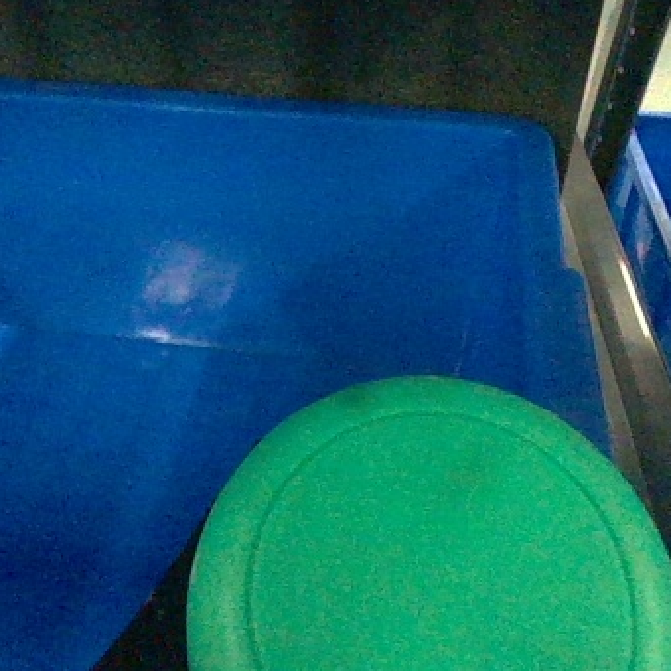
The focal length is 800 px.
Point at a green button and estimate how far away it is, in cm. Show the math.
Position in the image: (435, 569)
Edges: (196, 560), (670, 560)
Size in the image = 670 - 196 = 474 px
Physical size ≈ 4.1 cm
Distance = focal length × physical size / size in the image = 800 × 4.1 / 474 = 6.9 cm
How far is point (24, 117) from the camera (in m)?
0.40
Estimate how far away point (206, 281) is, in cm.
45.5
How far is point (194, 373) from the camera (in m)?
0.47
